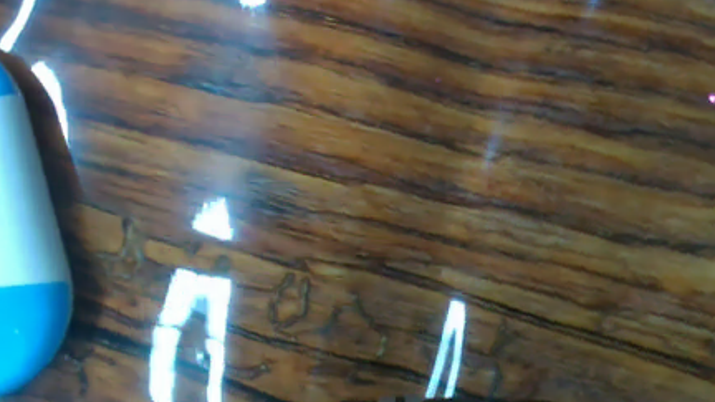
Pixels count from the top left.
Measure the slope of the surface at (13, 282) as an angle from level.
19°
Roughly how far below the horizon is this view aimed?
82°
